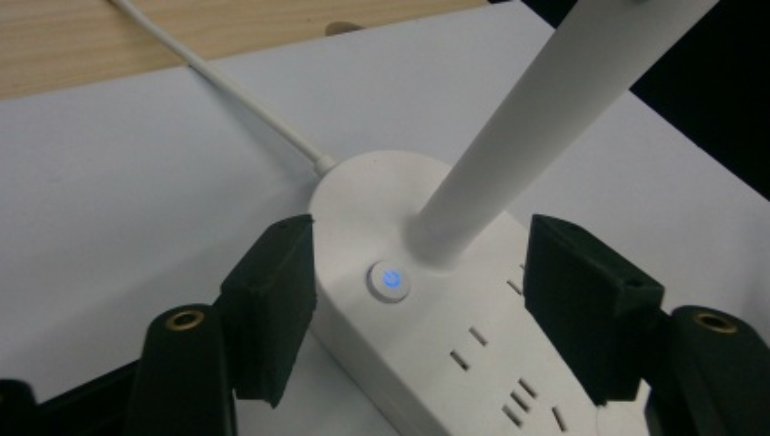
[request] Please work out how wide the small blue-lit round button is.
[reply] 0.015 metres.
